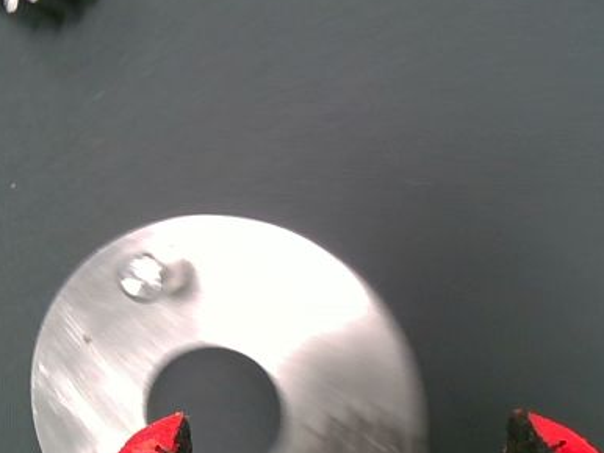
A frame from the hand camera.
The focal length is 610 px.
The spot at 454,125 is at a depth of 18 cm.
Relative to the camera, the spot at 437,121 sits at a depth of 18 cm.
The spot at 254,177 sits 19 cm from the camera.
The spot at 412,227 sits 18 cm from the camera.
